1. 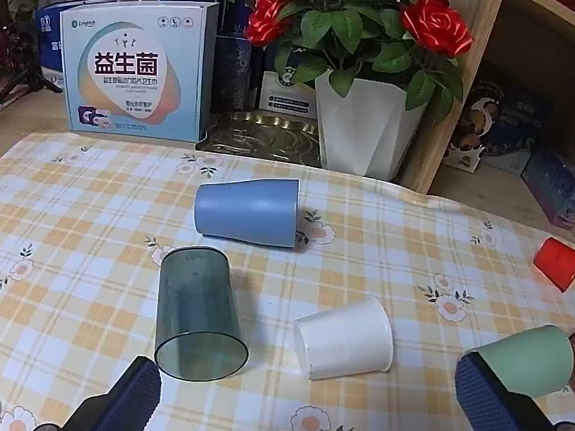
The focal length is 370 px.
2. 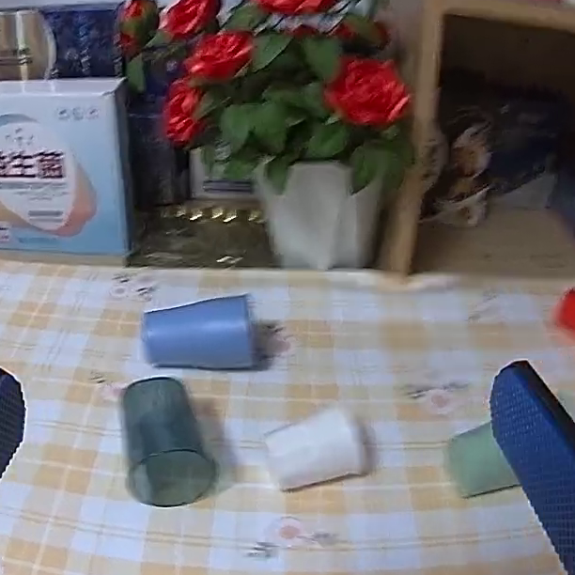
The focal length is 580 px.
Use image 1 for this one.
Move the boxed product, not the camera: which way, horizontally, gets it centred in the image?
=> Left.
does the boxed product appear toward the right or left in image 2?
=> Left.
